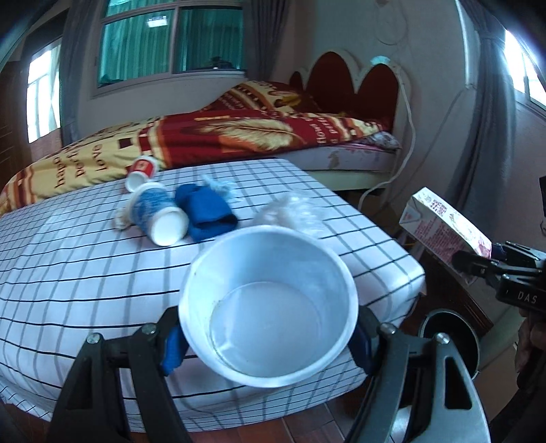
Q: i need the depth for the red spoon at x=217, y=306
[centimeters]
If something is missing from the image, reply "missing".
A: missing
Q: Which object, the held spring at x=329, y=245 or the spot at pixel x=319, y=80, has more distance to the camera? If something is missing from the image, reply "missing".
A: missing
